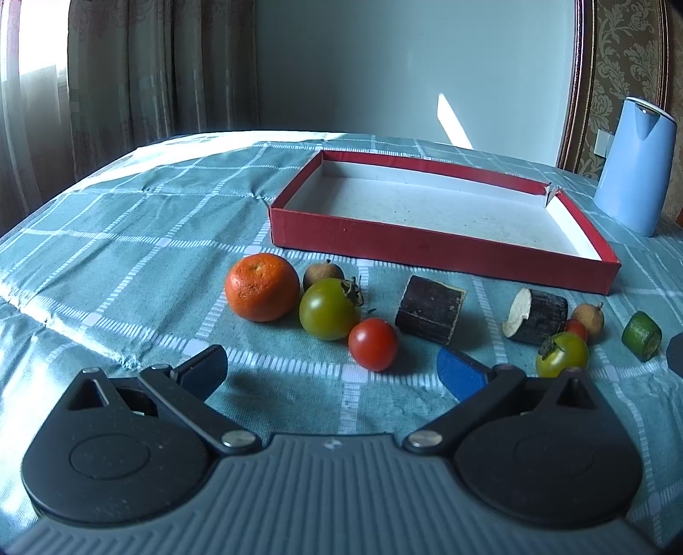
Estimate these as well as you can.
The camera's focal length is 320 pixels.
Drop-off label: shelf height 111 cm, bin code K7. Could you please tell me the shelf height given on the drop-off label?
The shelf height on the label is 111 cm.
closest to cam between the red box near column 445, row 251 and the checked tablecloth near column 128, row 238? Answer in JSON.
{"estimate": "red box"}
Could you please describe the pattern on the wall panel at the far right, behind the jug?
Ornate leafy damask
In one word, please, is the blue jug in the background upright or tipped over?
Upright
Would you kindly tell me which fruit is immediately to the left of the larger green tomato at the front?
A mandarin-like orange fruit is immediately to its left.
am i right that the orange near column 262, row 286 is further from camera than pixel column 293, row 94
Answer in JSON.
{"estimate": false}
